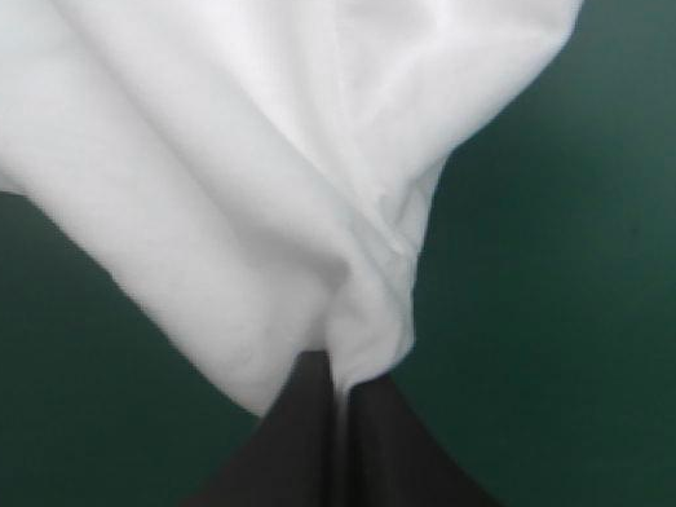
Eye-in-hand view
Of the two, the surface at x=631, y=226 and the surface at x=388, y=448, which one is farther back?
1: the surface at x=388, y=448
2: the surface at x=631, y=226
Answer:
2
